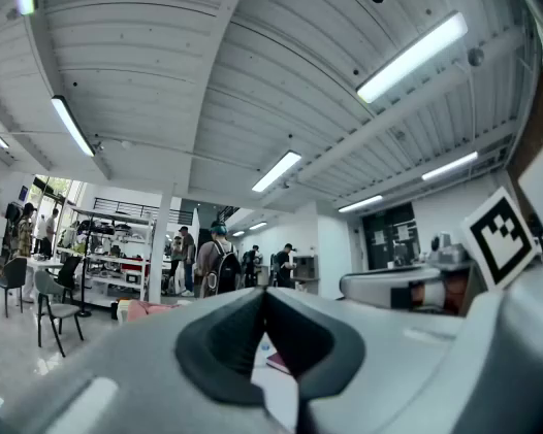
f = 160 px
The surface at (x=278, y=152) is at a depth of 2.42m.
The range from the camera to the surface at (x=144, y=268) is 2.13m.
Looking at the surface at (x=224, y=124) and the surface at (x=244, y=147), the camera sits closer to the surface at (x=224, y=124).
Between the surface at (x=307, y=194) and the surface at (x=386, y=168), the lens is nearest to the surface at (x=386, y=168).
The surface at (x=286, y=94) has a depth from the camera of 1.44m.
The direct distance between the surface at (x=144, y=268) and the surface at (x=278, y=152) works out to 3.05m.
